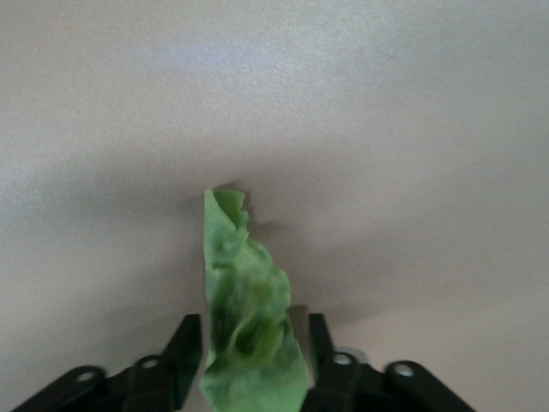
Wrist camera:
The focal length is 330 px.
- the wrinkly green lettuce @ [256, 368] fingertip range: 3.4 cm
